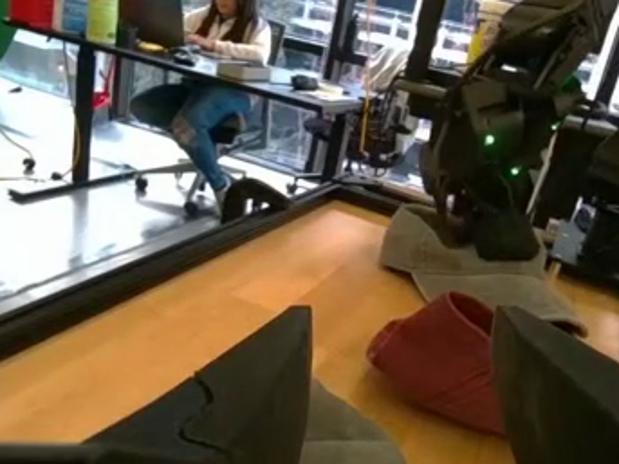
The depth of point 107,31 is 262.2 cm.
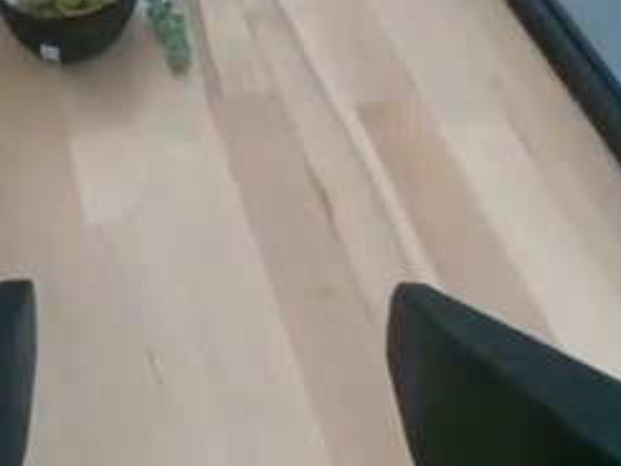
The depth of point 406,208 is 52.1 cm.
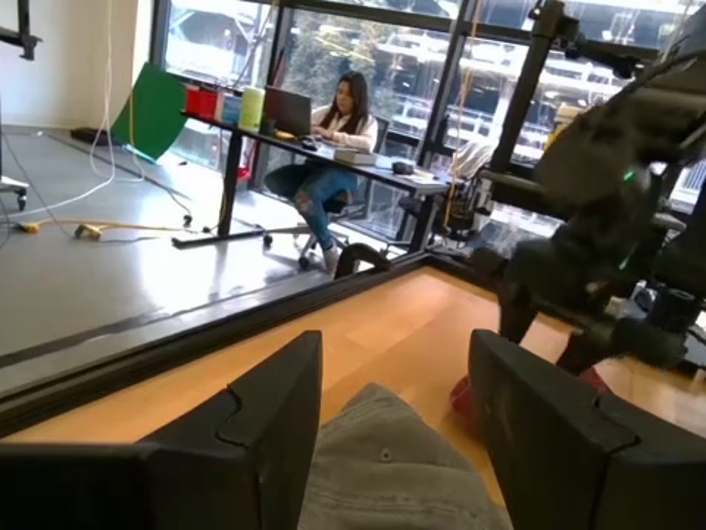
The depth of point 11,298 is 206.0 cm.
